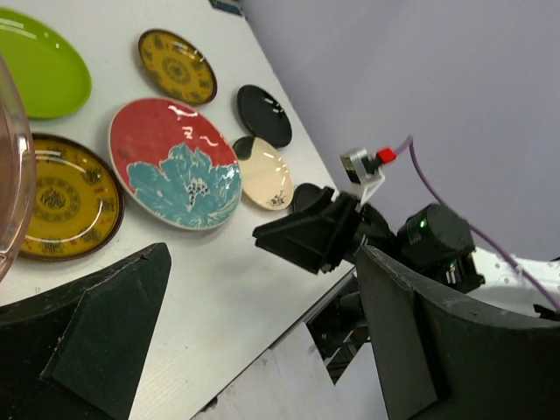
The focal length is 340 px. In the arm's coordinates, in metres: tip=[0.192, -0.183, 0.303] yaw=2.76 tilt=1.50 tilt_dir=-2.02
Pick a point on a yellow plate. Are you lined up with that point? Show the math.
Yellow plate: pixel (79, 209)
Going straight down, the gripper lands at: (57, 352)
Gap right in the picture ≈ -0.027 m (measured in the arm's xy plane; from this camera angle, the point appears right of the landing spot)
Gap up in the picture ≈ 0.152 m
Picture right, in the arm's axes = (cos(yaw), sin(yaw)) = (cos(2.76), sin(2.76)) = (-0.928, 0.372)
Picture up, in the arm's axes = (-sin(yaw), cos(yaw)) = (-0.372, -0.928)
Move = gap right · picture right + gap up · picture up = -0.027 · (-0.928, 0.372) + 0.152 · (-0.372, -0.928) = (-0.031, -0.151) m
Goal = tip + move = (0.192, -0.183) + (-0.031, -0.151) = (0.161, -0.334) m
Length of the move = √((-0.031)² + (-0.151)²) = 0.154 m
Lined up (within 0.02 m)? 0.154 ≥ 0.02, so no
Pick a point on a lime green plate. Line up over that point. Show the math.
Lime green plate: pixel (49, 72)
Going straight down, the gripper lands at: (57, 352)
Gap right in the picture ≈ -0.117 m
Gap up in the picture ≈ 0.315 m
Picture right, in the arm's axes = (cos(yaw), sin(yaw)) = (cos(2.76), sin(2.76)) = (-0.928, 0.372)
Picture up, in the arm's axes = (-sin(yaw), cos(yaw)) = (-0.372, -0.928)
Move = gap right · picture right + gap up · picture up = -0.117 · (-0.928, 0.372) + 0.315 · (-0.372, -0.928) = (-0.009, -0.336) m
Goal = tip + move = (0.192, -0.183) + (-0.009, -0.336) = (0.183, -0.519) m
Length of the move = √((-0.009)² + (-0.336)²) = 0.336 m
Lined up already (within 0.02 m)? 0.336 ≥ 0.02, so no
